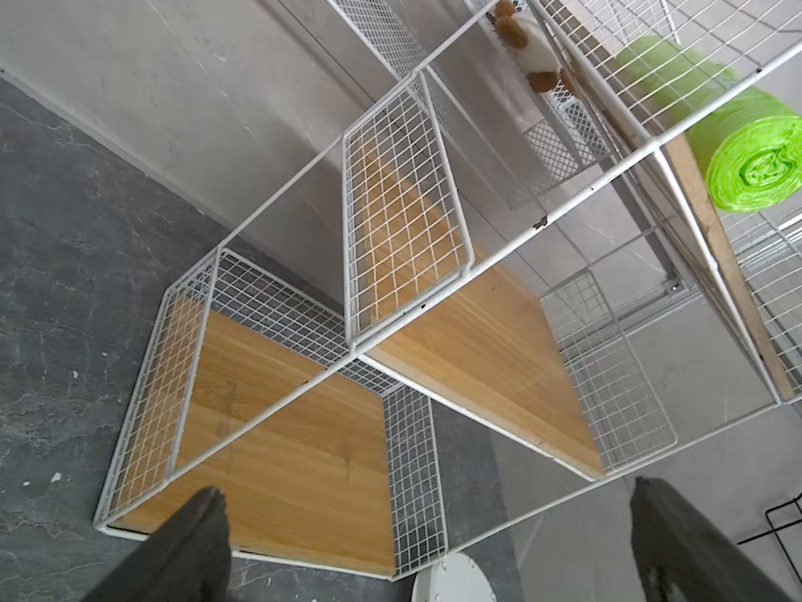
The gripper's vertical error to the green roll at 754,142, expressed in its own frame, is 1.2 inches up.
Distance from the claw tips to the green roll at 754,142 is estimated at 7.7 inches.
